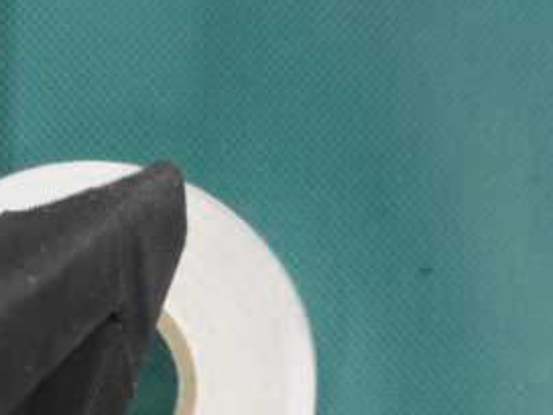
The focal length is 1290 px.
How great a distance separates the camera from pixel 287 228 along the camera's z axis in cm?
24.0

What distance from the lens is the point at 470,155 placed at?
0.24 meters

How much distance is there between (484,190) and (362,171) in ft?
0.07

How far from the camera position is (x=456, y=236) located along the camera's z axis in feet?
0.78

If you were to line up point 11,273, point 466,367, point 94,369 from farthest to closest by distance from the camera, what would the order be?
1. point 466,367
2. point 94,369
3. point 11,273

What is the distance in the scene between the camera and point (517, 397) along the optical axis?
0.775ft

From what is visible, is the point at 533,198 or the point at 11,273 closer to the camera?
the point at 11,273

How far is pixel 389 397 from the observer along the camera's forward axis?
0.24m

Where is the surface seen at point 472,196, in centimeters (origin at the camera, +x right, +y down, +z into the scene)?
(3.6, -0.2, 23.9)

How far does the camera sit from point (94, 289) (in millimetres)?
137

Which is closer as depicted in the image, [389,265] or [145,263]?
[145,263]

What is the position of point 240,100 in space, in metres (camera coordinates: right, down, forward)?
(-0.007, -0.020, 0.242)

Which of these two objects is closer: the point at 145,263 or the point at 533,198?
the point at 145,263

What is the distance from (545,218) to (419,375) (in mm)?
37

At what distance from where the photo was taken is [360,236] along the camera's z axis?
0.785 feet

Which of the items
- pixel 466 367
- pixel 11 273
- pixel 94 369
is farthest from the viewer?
pixel 466 367

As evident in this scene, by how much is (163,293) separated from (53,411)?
2.7 cm

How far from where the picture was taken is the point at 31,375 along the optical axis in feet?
0.40

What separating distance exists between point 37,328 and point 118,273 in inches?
0.92

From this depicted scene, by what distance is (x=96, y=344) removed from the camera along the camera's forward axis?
0.14 m

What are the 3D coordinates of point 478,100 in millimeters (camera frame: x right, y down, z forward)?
(38, -20, 240)

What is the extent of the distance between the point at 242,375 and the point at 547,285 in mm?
60
